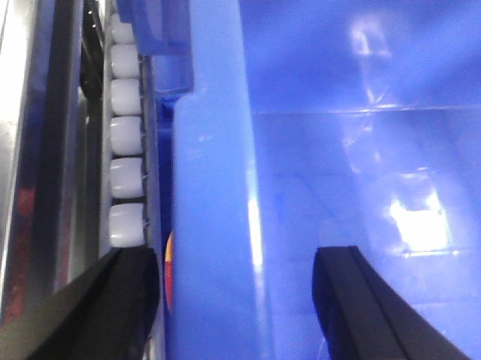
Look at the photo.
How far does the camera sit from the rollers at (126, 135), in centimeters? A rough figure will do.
approx. 29 cm
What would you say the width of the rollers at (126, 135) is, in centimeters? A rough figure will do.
approx. 2 cm
